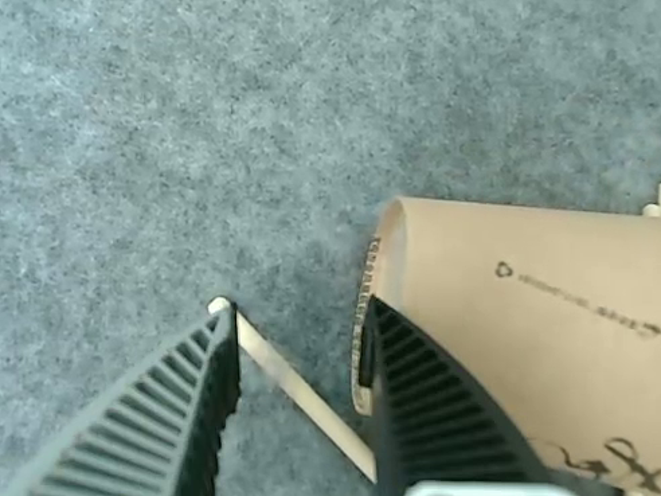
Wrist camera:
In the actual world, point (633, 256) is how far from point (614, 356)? 21 millimeters
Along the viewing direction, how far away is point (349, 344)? 166 millimeters
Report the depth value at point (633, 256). 123 millimeters
